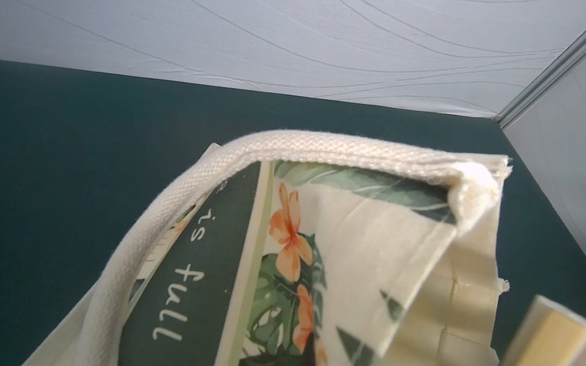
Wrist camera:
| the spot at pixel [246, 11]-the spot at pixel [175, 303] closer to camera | the spot at pixel [175, 303] |
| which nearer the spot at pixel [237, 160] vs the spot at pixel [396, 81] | the spot at pixel [237, 160] |
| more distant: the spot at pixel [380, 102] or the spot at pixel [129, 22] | the spot at pixel [380, 102] |
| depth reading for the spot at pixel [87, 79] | 44 cm |
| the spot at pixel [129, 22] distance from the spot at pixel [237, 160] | 39 cm |
